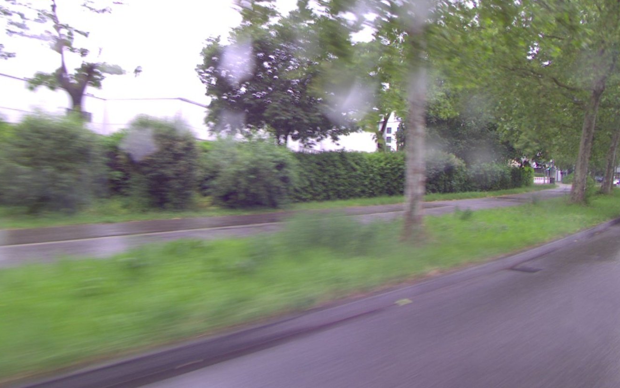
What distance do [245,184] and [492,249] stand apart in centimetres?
814

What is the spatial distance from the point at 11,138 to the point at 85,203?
8.05 ft

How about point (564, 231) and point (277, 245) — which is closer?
point (277, 245)

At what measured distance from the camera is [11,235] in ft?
29.6

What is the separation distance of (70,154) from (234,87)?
44.8 feet

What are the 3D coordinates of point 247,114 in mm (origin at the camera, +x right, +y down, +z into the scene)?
(-3392, -4137, 25092)

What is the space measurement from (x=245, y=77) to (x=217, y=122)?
10.8 ft

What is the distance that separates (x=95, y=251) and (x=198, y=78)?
17.6 m

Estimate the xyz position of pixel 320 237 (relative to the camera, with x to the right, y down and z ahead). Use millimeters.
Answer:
(170, 741, 8489)

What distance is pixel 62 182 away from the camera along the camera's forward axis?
35.8 ft

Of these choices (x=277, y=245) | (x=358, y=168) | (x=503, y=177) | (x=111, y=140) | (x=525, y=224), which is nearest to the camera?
(x=277, y=245)

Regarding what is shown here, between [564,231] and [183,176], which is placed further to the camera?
[183,176]

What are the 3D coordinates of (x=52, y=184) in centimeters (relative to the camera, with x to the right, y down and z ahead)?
(-627, -21, 1094)

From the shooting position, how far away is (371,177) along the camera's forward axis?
25.3 meters

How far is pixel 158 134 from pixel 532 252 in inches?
385

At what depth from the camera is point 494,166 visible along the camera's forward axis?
1756 inches

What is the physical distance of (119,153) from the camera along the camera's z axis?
13387mm

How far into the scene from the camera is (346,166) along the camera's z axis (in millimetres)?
23666

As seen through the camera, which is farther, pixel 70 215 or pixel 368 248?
pixel 70 215

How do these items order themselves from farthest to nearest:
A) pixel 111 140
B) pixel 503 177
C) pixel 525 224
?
1. pixel 503 177
2. pixel 111 140
3. pixel 525 224

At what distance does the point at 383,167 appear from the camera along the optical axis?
26019 mm

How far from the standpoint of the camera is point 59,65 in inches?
589

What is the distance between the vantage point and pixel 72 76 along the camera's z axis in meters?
16.6
